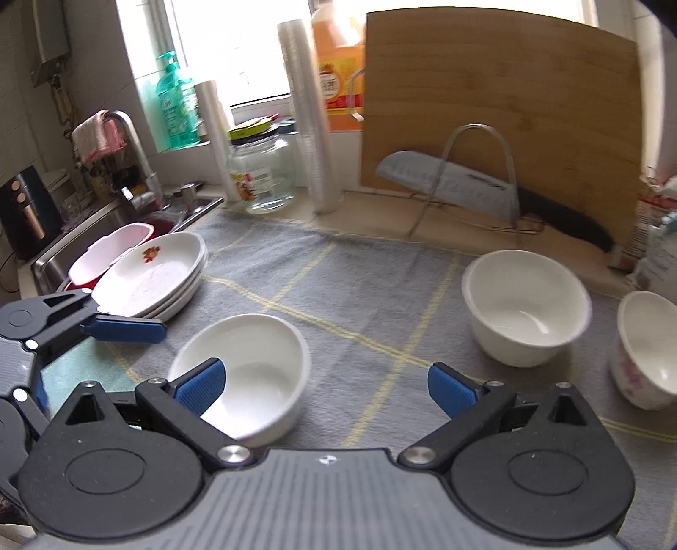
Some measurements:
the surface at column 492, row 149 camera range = 0.286 meters
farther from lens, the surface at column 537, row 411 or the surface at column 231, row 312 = the surface at column 231, row 312
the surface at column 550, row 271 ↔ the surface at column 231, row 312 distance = 0.325 meters
